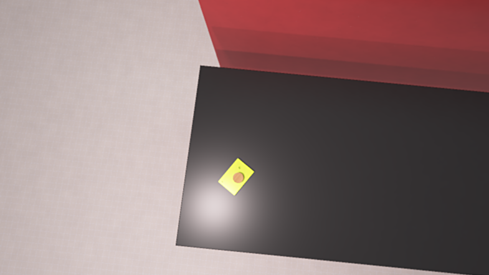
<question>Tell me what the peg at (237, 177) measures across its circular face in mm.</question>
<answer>32</answer>
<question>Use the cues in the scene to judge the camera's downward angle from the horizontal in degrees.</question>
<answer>80</answer>
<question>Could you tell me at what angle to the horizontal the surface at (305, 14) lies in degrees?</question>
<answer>90</answer>
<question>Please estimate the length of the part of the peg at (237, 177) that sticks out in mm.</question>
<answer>16</answer>
